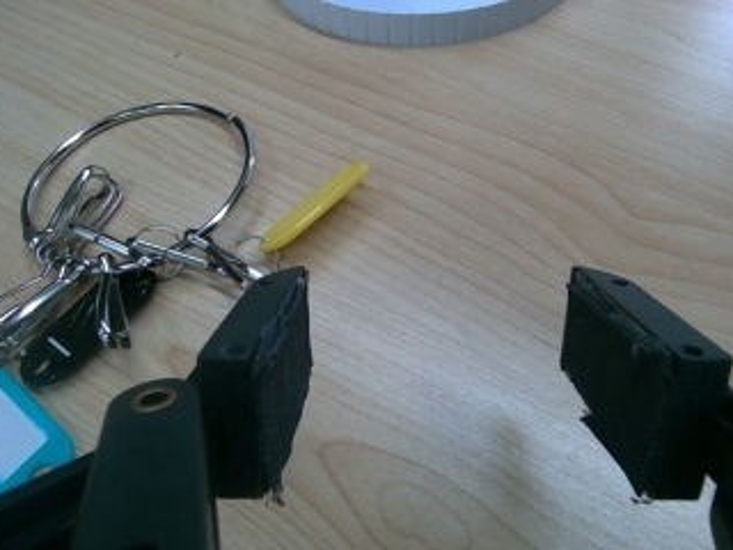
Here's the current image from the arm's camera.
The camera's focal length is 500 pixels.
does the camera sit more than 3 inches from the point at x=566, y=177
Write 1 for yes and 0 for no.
1
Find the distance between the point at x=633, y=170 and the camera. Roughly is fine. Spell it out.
Seven inches.
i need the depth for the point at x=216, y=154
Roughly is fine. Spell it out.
Eight inches.
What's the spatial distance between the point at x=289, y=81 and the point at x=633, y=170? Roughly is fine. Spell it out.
Six inches.
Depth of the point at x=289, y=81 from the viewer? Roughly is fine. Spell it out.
Nine inches.
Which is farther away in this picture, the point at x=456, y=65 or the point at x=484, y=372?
The point at x=456, y=65.
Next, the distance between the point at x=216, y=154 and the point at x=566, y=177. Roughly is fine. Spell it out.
Five inches.
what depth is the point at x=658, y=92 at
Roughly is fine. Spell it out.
Eight inches.
